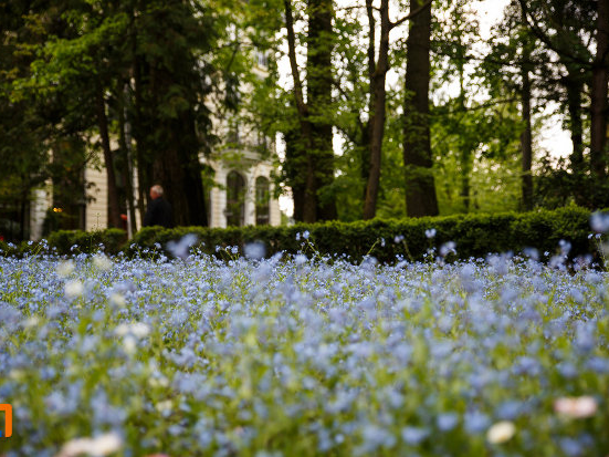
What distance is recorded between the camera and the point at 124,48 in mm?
15299

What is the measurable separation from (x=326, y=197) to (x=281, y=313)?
10525mm

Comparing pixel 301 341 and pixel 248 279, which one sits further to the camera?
pixel 248 279

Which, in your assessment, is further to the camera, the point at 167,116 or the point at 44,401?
the point at 167,116

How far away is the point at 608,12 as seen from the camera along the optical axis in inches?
504

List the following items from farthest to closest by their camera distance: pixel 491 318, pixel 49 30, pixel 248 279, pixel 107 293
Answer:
pixel 49 30, pixel 248 279, pixel 107 293, pixel 491 318

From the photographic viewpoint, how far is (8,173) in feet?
56.6

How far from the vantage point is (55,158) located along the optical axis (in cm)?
1894

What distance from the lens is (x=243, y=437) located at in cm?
225

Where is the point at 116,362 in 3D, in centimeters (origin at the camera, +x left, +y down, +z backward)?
(103, 73, -288)

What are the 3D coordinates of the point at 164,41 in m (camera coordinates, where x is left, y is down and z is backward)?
(3.86, -5.14, -14.46)

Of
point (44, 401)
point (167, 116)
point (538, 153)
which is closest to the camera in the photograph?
point (44, 401)

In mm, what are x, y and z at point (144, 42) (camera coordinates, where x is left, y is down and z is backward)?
(4338, -5029, -14227)

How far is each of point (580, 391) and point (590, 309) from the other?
2394 millimetres

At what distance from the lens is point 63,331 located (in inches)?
159

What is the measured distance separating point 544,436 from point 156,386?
174 cm

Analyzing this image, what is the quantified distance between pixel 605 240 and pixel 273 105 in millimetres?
10889

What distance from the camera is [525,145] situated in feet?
66.7

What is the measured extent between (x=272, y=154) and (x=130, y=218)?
16.5ft

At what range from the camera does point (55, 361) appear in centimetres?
309

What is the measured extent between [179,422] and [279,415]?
65 cm

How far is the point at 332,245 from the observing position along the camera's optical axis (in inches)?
414

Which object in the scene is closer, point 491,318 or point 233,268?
point 491,318
